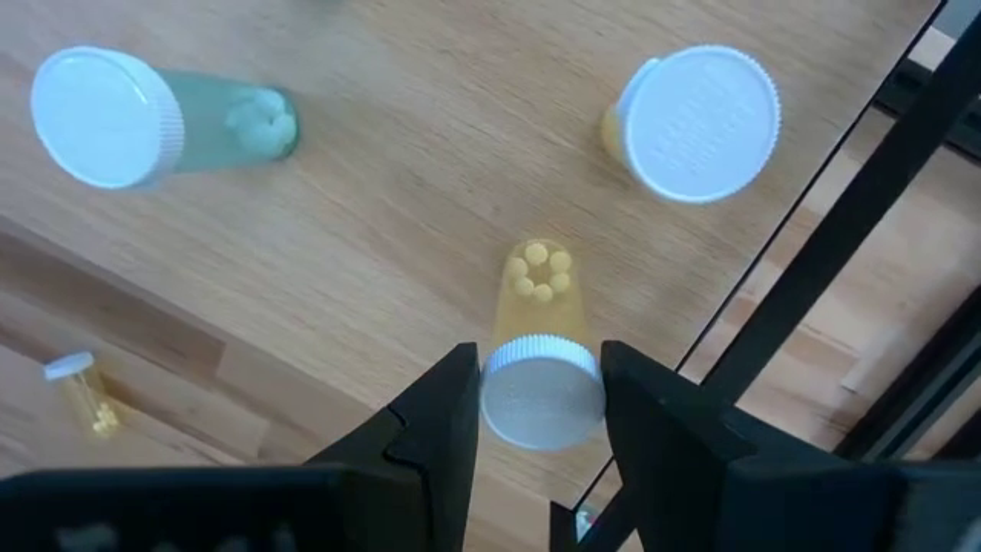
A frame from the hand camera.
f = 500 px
> If I'm looking through this camera, how far away is the green bottle at pixel <100, 95>? Use centimetres. Format: JSON
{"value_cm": 9.0}
> How far should the jaws open to grab the green bottle at pixel <100, 95>? Use centimetres. Format: JSON
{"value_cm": 2.5}
> What is the longest measurement of the green bottle at pixel <100, 95>? Use centimetres. Format: JSON
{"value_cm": 5.6}
